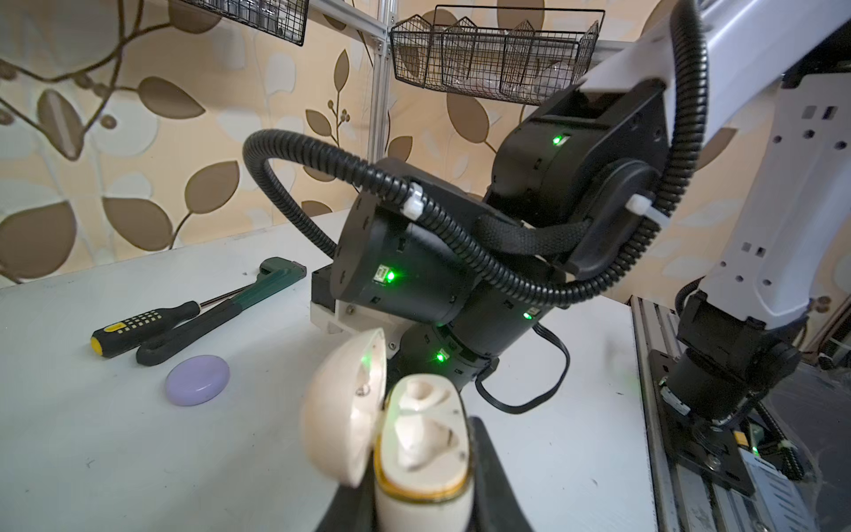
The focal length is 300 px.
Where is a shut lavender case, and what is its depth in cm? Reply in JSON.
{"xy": [197, 380], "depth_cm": 27.4}
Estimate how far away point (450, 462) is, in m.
0.061
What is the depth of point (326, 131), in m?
0.721
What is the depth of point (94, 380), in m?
0.277
